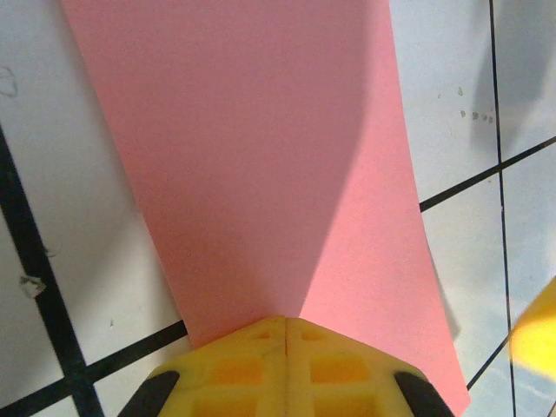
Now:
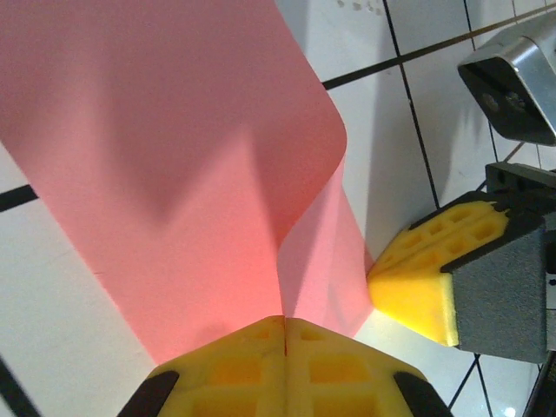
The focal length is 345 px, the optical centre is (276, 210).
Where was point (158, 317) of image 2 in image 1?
out of view
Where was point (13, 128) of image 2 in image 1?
[183, 257]
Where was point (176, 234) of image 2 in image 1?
hidden
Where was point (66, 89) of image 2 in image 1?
[232, 214]
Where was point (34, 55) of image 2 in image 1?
[213, 181]
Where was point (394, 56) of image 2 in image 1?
[496, 163]
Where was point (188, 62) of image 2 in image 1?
[334, 181]
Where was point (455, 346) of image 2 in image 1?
out of view
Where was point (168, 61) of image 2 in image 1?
[319, 180]
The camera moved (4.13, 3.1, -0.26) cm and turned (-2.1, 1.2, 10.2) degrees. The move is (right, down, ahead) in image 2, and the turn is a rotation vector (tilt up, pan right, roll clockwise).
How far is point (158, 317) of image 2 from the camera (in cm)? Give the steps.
Same point in image 1: out of view, so can't triangulate
Depth by eye ≈ 10.1 cm
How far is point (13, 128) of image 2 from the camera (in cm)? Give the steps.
Same point in image 1: (183, 257)
Lens distortion: small
With the camera's turn undone = (183, 257) rotated by (2.1, -1.2, -10.2) degrees = (184, 261)
Disparity in x = 184 − 13 = 171 px
Pixels from centre = 184 − 276 = -92 px
Depth = (focal length × move right − pixels from centre × move ahead) ÷ disparity = (345 × 4.13 − (-92) × (-0.26)) ÷ 171 = (1424.85 − 23.92) ÷ 171 = 1400.93 ÷ 171 = 8.2 cm
